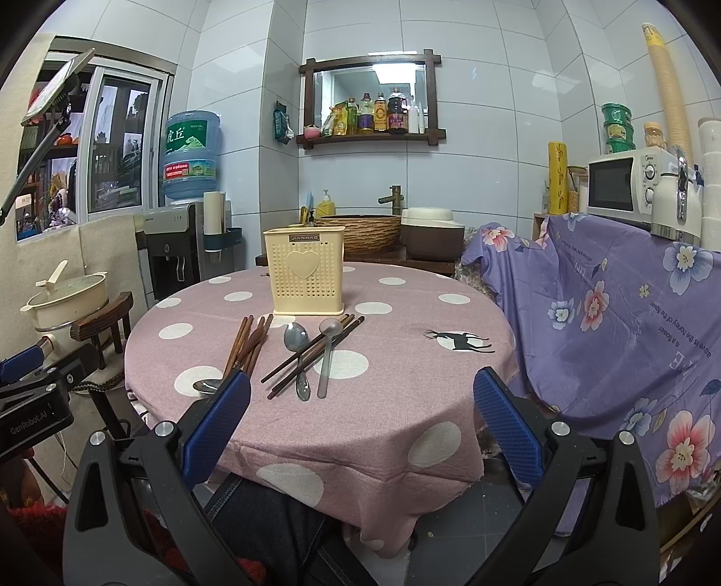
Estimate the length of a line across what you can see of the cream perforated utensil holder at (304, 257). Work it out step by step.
Physical span ≈ 13.2 cm
Edges: (269, 271), (342, 270)
Span in the image = √((342 - 269)² + (271 - 270)²) = 73 px
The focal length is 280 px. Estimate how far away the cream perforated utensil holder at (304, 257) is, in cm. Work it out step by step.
Depth = focal length × physical span / span in the image = 280 × 13.2 / 73 = 50.6 cm
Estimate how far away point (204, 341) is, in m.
0.39
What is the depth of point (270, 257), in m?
0.47
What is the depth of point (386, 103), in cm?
113.8
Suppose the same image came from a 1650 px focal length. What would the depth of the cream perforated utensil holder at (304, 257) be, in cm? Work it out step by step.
Depth = focal length × physical span / span in the image = 1650 × 13.2 / 73 = 298.4 cm
